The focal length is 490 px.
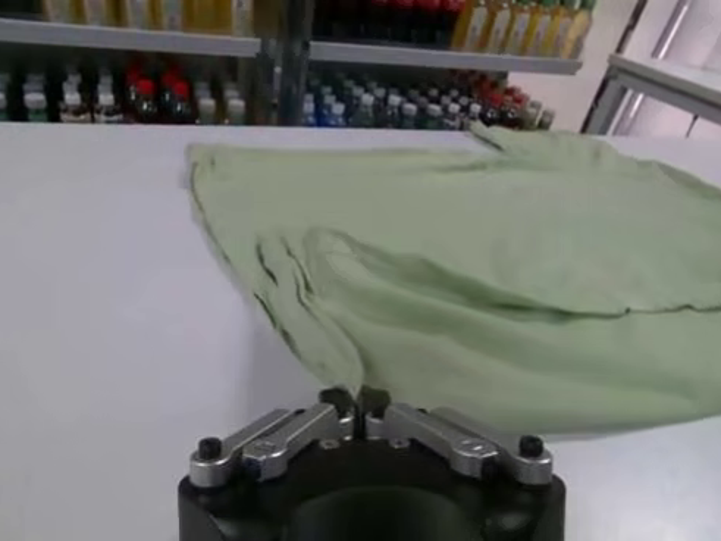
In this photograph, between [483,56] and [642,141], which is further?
[483,56]

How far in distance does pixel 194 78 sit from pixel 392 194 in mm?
1033

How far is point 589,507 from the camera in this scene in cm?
22.0

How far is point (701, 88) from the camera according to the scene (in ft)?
3.847

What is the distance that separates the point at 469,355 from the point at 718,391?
147mm

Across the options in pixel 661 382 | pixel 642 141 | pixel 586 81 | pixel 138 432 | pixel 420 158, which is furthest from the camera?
pixel 586 81

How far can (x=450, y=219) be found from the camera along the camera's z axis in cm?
40.5

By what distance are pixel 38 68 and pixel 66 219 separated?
1.080 meters

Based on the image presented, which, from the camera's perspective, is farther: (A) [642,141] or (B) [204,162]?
(A) [642,141]

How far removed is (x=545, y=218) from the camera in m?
0.437

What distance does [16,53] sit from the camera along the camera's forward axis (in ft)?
3.519

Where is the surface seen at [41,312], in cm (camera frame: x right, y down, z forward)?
(-16.6, 2.2, 23.9)

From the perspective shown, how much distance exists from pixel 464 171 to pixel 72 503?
425 mm

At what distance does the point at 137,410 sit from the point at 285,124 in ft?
3.341

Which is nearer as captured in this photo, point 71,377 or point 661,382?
point 71,377

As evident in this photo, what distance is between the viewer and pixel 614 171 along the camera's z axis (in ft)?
1.851

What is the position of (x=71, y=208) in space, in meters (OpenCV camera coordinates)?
(-0.198, -0.043, 0.316)

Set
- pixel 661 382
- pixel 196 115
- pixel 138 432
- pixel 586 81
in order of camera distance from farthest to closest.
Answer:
pixel 586 81, pixel 196 115, pixel 661 382, pixel 138 432

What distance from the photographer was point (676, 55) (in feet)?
8.327

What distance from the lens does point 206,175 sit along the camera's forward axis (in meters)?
0.385

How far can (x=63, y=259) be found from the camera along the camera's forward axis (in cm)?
27.5

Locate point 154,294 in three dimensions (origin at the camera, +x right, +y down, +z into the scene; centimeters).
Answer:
(-11.8, 1.4, 26.8)

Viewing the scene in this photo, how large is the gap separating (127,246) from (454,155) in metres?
0.336
